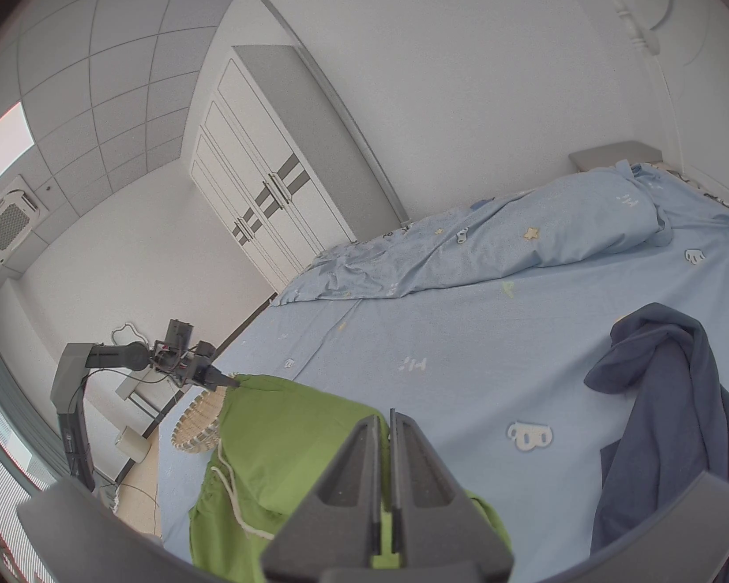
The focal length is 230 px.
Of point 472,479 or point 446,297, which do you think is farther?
point 446,297

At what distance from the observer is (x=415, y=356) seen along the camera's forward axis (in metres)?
0.394

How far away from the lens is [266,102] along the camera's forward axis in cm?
103.6

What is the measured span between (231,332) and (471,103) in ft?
12.288

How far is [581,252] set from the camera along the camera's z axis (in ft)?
1.020

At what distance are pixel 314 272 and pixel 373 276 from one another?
0.427 m

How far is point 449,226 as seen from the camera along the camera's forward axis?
63.9 centimetres

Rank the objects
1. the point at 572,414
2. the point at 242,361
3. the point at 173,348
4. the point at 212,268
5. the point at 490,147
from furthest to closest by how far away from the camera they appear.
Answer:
the point at 212,268, the point at 490,147, the point at 242,361, the point at 173,348, the point at 572,414

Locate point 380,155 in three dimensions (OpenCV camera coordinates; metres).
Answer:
(0.100, -0.956, 1.464)

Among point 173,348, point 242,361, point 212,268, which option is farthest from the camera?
point 212,268

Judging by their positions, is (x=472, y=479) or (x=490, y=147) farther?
(x=490, y=147)

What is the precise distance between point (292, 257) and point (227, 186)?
882 mm

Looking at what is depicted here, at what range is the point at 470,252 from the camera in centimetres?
49.0

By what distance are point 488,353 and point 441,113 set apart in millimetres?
1395

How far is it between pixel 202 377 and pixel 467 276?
61.5cm

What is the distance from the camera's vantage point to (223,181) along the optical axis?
172.9 centimetres

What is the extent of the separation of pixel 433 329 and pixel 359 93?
1.606 metres

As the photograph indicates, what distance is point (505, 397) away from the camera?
239mm

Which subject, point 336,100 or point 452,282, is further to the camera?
point 336,100

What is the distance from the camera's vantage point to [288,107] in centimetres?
111.5

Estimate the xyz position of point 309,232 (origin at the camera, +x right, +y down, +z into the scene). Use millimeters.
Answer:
(-393, -419, 1576)

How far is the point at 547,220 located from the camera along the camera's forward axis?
1.242 feet

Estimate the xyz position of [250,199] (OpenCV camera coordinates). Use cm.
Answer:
(-92.4, -74.6, 168.8)
